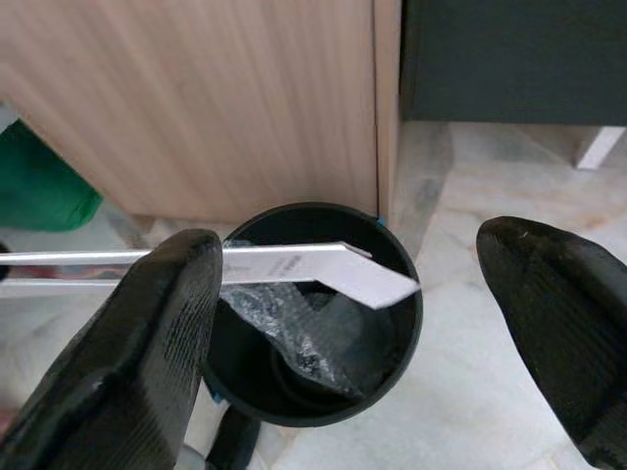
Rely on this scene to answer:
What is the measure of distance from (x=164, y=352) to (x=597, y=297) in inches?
2.74

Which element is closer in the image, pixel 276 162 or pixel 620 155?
pixel 276 162

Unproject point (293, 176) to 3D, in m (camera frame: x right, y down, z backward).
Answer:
(-0.029, -0.087, -0.676)

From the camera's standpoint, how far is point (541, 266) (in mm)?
75

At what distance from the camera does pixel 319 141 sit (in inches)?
22.61

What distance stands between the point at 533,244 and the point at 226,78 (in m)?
0.480

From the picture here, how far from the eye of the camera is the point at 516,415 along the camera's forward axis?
0.649m

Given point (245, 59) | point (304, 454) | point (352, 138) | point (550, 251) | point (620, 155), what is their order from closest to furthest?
1. point (550, 251)
2. point (245, 59)
3. point (352, 138)
4. point (304, 454)
5. point (620, 155)

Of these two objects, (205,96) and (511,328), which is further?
(205,96)

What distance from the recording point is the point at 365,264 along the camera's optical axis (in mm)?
303

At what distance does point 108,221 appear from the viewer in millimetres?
992

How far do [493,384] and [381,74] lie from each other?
54.8 centimetres

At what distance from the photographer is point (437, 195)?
2.858 feet

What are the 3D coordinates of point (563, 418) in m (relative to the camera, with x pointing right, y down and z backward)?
(0.047, 0.035, -0.074)

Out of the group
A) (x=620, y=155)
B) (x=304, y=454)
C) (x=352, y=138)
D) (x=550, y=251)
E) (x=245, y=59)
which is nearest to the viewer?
(x=550, y=251)

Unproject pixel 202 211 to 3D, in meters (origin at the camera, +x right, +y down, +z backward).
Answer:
(-0.244, -0.037, -0.903)

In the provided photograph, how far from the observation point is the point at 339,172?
0.636 m

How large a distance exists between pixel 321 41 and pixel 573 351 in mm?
415

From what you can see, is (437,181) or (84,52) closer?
(84,52)

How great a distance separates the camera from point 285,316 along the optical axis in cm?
52.5

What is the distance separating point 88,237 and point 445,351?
33.73 inches

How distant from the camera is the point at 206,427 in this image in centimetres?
72.1

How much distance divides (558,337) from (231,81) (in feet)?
1.618
